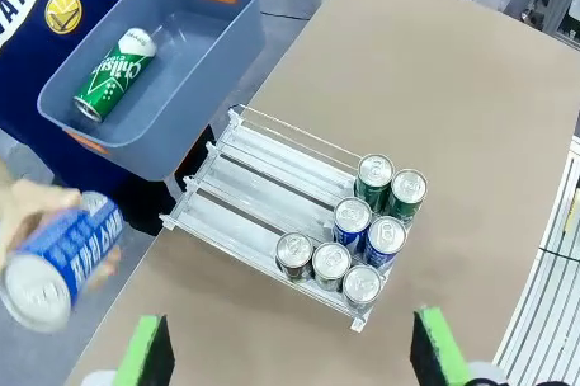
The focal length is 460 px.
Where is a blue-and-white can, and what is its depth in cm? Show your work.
Location: (350, 215)
Endpoints: (334, 220), (367, 229)
Apparent size = √((367 - 334)² + (229 - 220)²) = 34 px
Actual size ≈ 4.6 cm
Distance from the camera = focal length × actual size / apparent size = 460 × 4.6 / 34 = 62.2 cm
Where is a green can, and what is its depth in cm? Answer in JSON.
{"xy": [131, 56], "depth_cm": 59.3}
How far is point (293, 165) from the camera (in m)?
0.800
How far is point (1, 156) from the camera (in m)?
1.942
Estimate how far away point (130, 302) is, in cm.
73.0
